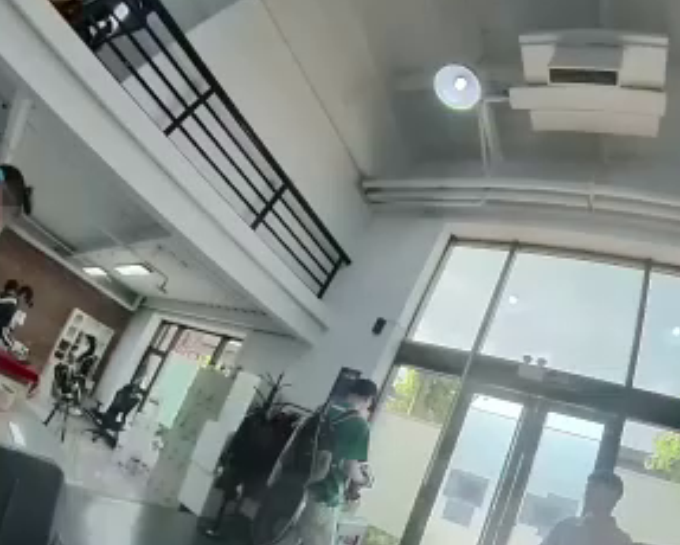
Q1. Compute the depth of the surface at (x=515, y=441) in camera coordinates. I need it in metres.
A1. Somewhere near 2.880 m.

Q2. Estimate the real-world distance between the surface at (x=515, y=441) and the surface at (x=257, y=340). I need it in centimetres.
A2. My estimate is 381.2 cm.

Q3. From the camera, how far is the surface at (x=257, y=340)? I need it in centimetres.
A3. Its depth is about 532.4 cm.

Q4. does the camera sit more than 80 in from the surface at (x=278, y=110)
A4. yes

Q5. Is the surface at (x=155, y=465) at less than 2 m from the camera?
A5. no

